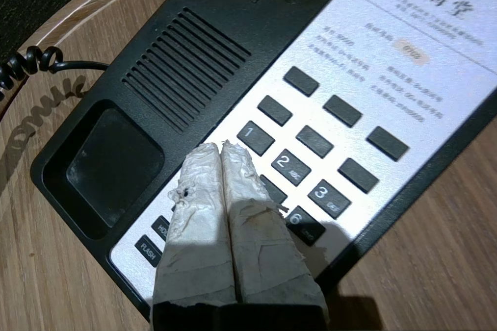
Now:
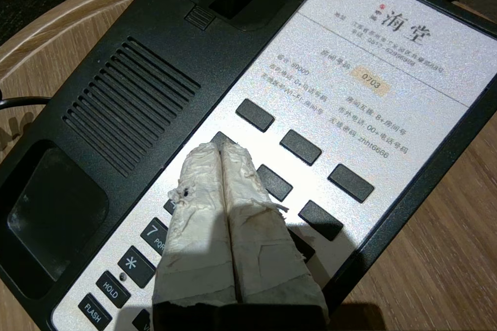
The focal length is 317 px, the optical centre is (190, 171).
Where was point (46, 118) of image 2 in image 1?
[106, 80]
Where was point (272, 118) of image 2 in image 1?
[317, 84]
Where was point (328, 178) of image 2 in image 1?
[366, 138]
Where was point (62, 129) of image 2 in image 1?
[121, 90]
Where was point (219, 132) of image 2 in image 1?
[267, 95]
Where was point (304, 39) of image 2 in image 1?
[351, 12]
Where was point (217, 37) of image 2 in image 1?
[267, 9]
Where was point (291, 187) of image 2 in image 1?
[332, 145]
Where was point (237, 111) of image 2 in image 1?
[284, 77]
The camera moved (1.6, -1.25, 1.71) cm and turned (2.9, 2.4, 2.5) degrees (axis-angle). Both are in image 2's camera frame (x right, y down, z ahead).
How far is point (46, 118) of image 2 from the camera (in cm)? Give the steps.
Same point in image 1: (106, 80)
Lens distortion: small
Without the rotation = (106, 80) rotated by (-2.9, -2.4, -2.5) degrees = (89, 100)
Shift in x = 89 - 46 = 43 px
Pixels from centre = 89 - 190 = -101 px
Depth = (focal length * move right - pixels from centre * move ahead) / shift = (317 * 1.6 - (-101) * 1.71) / 43 = (507.2 - (-172.71)) / 43 = 679.91 / 43 = 15.8 cm
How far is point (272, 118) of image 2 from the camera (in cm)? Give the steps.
Same point in image 1: (317, 84)
Lens distortion: small
Without the rotation = (317, 84) rotated by (-2.9, -2.4, -2.5) degrees = (297, 97)
Shift in x = 297 - 272 = 25 px
Pixels from centre = 297 - 190 = 107 px
Depth = (focal length * move right - pixels from centre * move ahead) / shift = (317 * 1.6 - 107 * 1.71) / 25 = (507.2 - 182.97) / 25 = 324.23 / 25 = 13.0 cm
